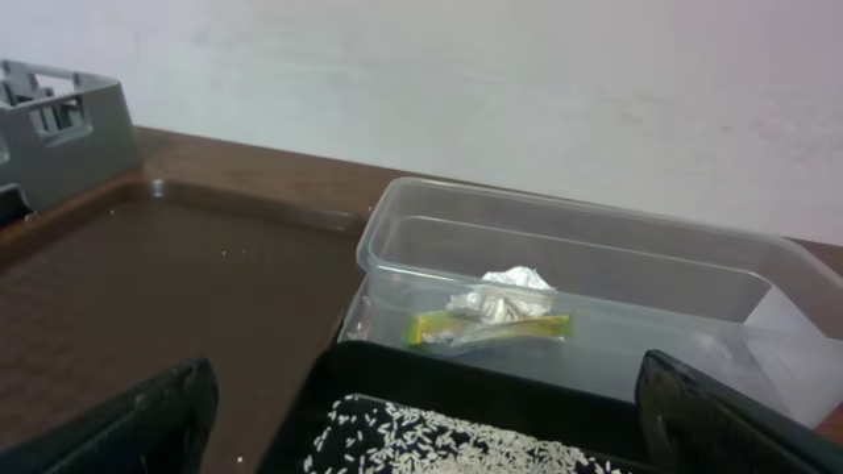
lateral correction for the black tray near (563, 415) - Right
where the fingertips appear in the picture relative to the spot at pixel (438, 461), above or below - Above
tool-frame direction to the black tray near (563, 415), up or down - Down
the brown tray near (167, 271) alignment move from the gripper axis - Left: 8.6 inches, then down: 4.4 inches
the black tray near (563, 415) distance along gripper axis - 4.4 inches
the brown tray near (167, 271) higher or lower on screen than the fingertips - Higher
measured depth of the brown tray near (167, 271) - 14.5 inches
